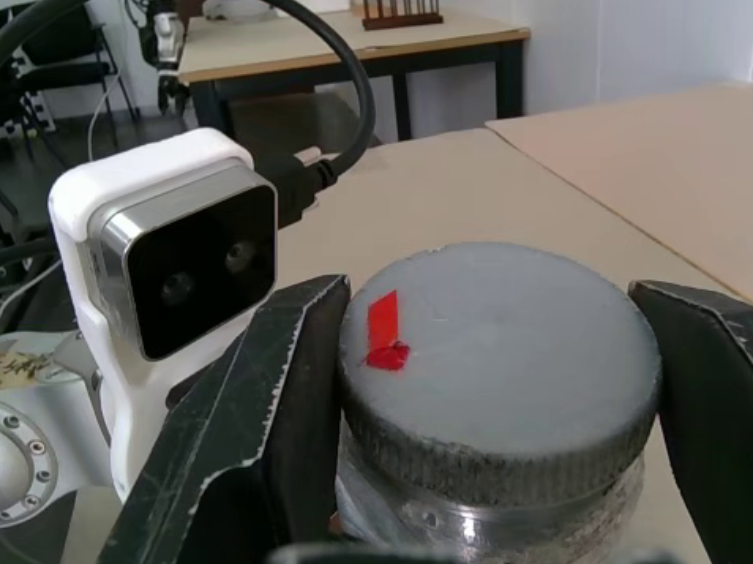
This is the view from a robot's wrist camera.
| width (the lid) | 1.7 inches |
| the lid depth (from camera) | 3.4 inches |
